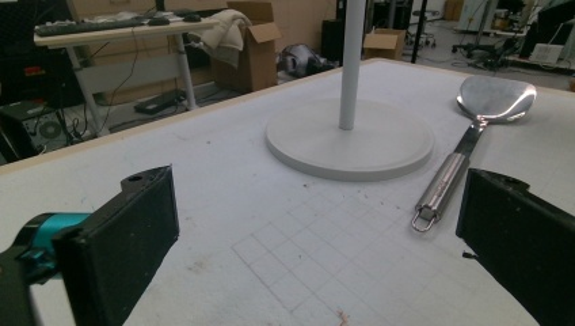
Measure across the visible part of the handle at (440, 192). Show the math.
Real size ~ 2.0 cm
Endpoints: (428, 186), (449, 197)
Size in the image = sqrt((449 - 428)**2 + (197 - 186)**2) = 24 px
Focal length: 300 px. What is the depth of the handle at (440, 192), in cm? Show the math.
Depth = focal length * real size / size in the image = 300 * 2.0 / 24 = 25.0 cm
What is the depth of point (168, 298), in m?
0.198
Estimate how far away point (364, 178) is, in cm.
29.8
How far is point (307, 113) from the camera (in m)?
0.424
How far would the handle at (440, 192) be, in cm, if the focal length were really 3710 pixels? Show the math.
Depth = focal length * real size / size in the image = 3710 * 2.0 / 24 = 309.2 cm
